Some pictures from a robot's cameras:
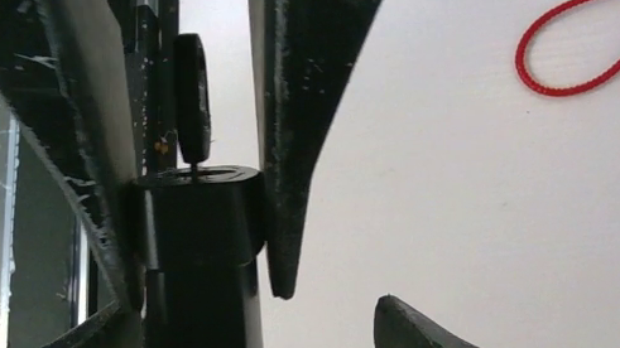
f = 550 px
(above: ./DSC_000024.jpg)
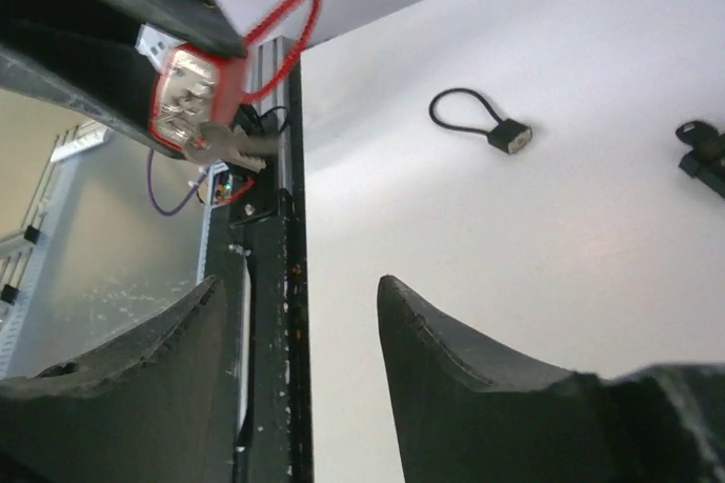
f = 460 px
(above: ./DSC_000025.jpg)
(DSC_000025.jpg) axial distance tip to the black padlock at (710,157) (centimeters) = 20.3
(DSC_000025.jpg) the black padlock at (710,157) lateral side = right
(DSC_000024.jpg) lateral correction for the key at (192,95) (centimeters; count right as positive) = -1.3
